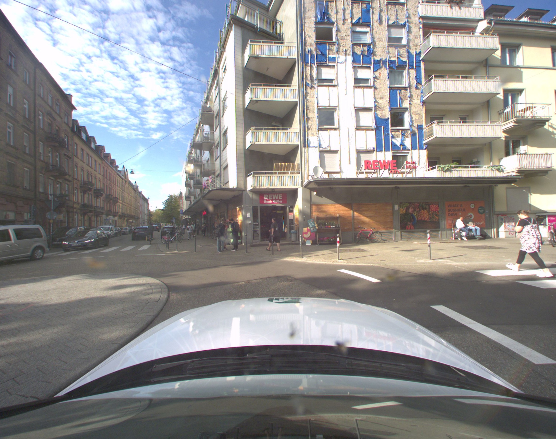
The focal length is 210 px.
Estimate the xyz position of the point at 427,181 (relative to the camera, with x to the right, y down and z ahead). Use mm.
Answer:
(8162, -2068, 11665)

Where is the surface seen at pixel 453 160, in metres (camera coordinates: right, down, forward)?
(12.40, -4.10, 15.07)

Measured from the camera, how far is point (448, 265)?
6.52 meters

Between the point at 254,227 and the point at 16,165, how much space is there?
23522 millimetres

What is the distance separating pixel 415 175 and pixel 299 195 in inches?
305

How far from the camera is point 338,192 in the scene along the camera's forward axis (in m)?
13.0

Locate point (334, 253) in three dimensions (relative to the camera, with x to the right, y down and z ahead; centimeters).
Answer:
(233, 152, 924)

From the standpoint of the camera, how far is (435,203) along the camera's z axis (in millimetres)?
13447

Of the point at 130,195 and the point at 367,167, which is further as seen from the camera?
the point at 130,195

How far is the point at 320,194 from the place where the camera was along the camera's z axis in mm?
12920

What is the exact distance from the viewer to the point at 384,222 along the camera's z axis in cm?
1322

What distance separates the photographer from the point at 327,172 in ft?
42.9

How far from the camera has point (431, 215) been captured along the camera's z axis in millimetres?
13404

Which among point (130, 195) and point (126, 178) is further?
point (130, 195)

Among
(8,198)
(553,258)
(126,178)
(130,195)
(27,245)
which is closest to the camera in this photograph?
(553,258)

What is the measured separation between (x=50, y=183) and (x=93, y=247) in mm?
17309

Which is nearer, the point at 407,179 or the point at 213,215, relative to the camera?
the point at 407,179

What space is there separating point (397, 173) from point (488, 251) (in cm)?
522

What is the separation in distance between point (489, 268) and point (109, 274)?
1122cm

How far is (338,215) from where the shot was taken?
501 inches

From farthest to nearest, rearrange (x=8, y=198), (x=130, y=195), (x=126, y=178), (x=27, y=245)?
(x=130, y=195), (x=126, y=178), (x=8, y=198), (x=27, y=245)

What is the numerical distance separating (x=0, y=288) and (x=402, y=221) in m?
16.8

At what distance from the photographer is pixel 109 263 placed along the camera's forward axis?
8704mm
